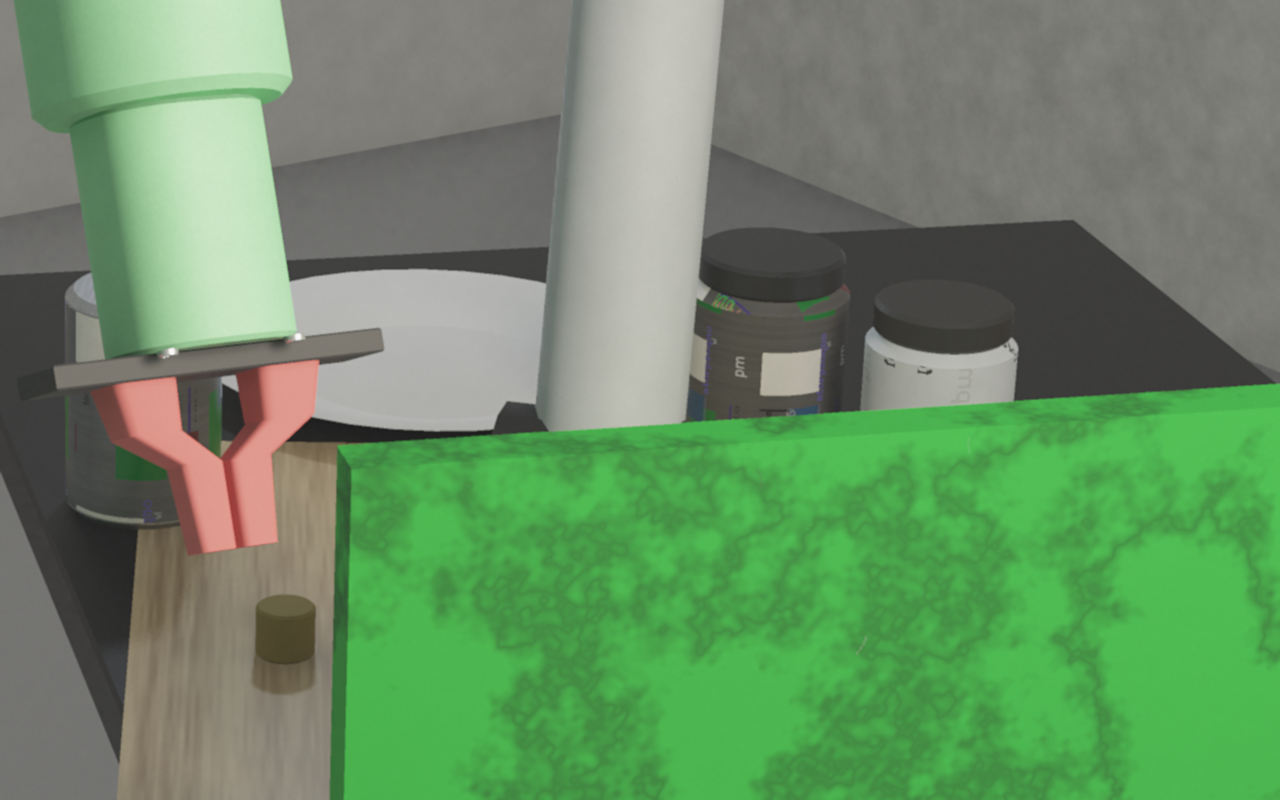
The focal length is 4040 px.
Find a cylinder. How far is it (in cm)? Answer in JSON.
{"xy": [285, 629], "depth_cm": 177.3}
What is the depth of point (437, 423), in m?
2.03
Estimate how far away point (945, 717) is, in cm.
131.3
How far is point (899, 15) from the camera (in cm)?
505.5
